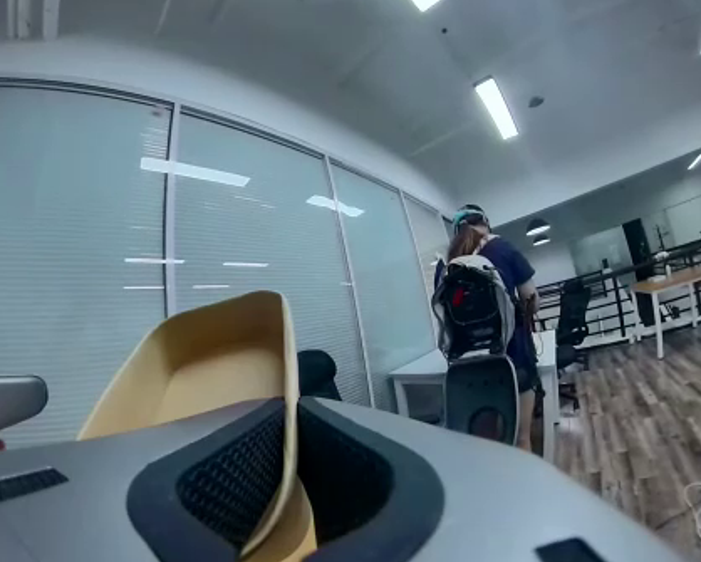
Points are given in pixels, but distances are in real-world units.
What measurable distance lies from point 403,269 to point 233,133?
1.61 m

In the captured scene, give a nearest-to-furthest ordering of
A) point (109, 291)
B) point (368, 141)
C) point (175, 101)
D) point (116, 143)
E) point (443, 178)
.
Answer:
point (109, 291) < point (116, 143) < point (175, 101) < point (368, 141) < point (443, 178)

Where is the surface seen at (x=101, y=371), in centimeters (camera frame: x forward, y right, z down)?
(57.6, -81.8, 31.8)

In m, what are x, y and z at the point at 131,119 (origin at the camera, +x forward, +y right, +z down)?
(0.785, -0.980, -0.769)

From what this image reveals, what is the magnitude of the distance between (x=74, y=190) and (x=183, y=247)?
51.0 centimetres

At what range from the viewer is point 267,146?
1.38 m

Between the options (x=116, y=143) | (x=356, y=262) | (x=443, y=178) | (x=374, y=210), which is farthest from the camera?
(x=443, y=178)

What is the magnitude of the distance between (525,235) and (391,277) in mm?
3672

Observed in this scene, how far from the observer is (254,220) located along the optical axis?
1.19 metres

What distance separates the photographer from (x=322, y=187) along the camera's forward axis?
1655mm

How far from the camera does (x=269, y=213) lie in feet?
4.16

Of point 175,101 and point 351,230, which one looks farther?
point 351,230

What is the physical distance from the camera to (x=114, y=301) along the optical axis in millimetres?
660

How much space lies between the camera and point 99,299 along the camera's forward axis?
62.0 centimetres

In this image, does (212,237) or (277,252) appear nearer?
(212,237)

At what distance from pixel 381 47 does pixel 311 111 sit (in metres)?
1.07

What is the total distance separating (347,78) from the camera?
7.207 ft

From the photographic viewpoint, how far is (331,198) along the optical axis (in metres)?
1.69

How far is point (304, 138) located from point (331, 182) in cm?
38.3

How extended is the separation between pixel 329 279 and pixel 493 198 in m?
3.42

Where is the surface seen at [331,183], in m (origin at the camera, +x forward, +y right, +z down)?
(1.725, -0.122, -0.686)

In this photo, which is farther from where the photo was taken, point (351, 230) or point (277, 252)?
point (351, 230)

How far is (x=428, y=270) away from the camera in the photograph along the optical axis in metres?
2.52
